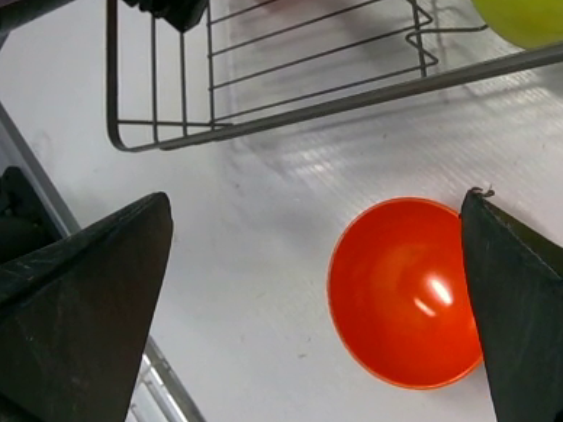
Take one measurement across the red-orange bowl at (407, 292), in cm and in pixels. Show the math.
Real span ≈ 11.3 cm
Edge pixels: (384, 201), (415, 389)
Span in pixels = √((415 - 384)² + (389 - 201)²) = 191 px
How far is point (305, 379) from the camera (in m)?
0.428
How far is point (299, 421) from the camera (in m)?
0.426
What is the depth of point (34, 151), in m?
0.647
